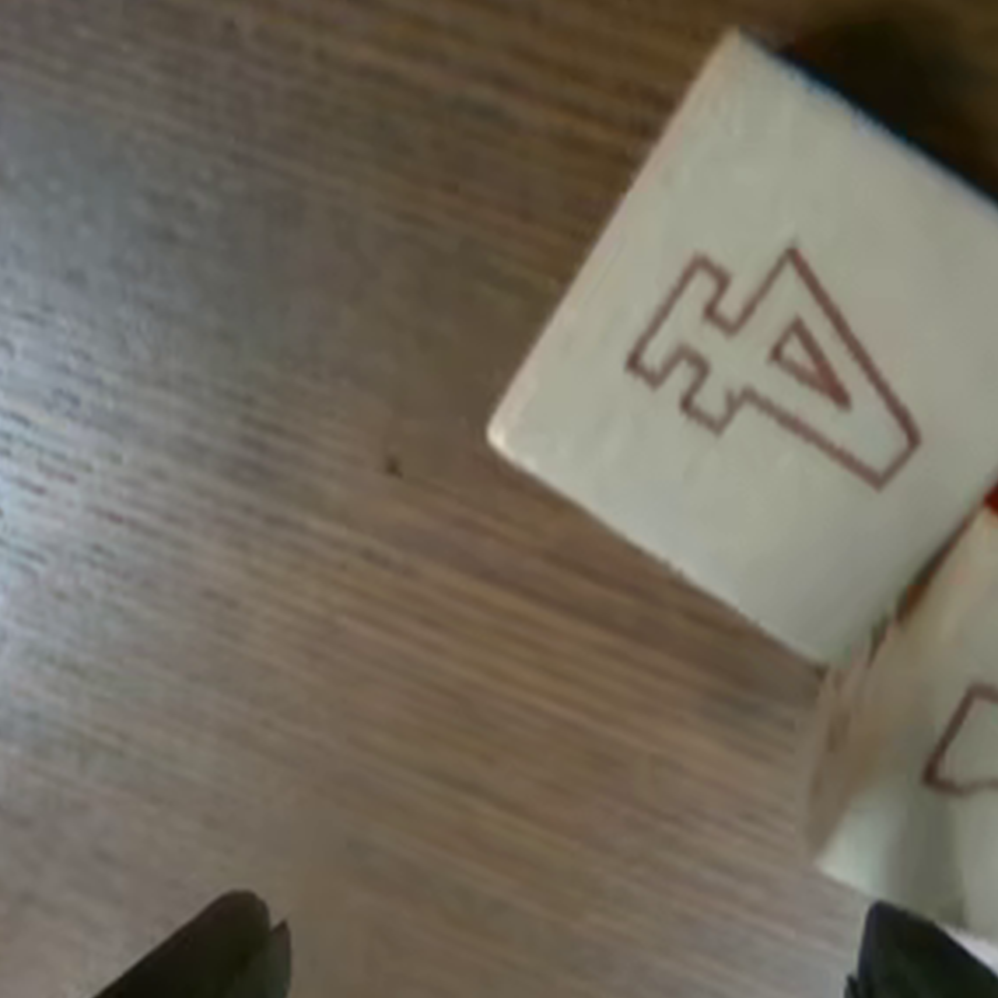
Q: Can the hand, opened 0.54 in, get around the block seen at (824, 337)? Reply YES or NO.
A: NO
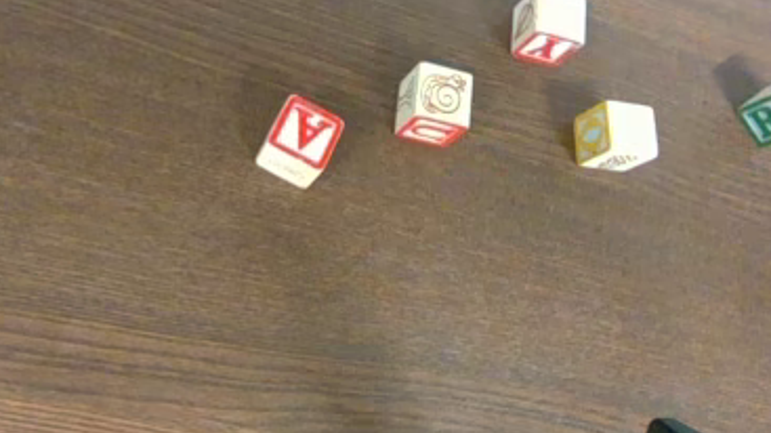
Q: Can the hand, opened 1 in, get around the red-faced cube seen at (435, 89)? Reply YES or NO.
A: NO
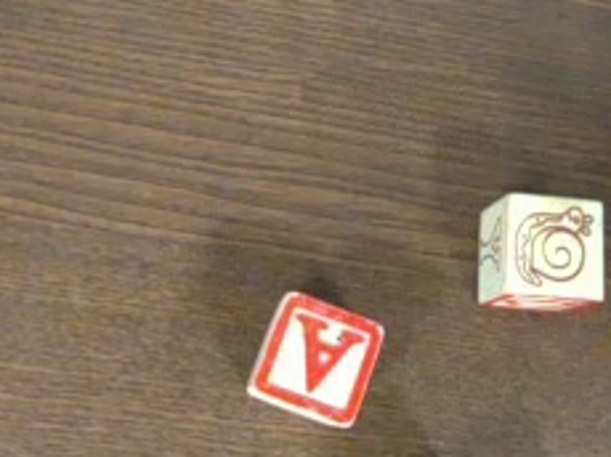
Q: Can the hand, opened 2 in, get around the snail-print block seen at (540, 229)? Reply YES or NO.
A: YES
